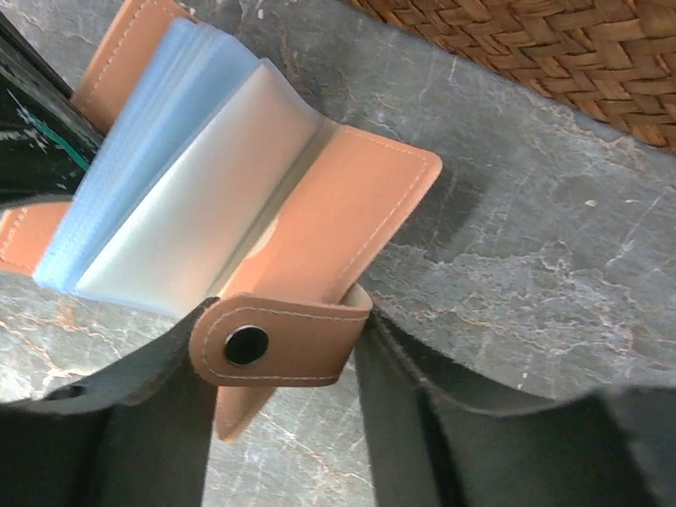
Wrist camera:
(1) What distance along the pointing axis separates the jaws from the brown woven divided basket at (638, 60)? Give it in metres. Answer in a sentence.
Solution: To be level with the brown woven divided basket at (638, 60), the gripper must still advance 0.030 metres.
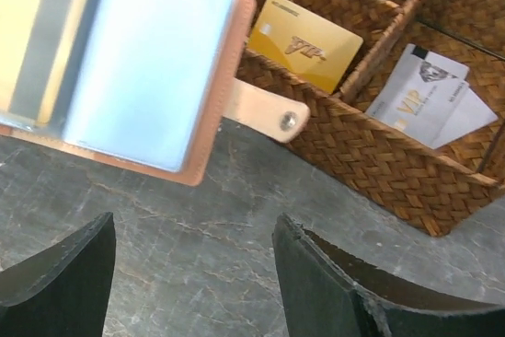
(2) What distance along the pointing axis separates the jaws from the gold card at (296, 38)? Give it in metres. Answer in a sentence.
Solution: To be level with the gold card at (296, 38), the gripper must still advance 0.213 metres.
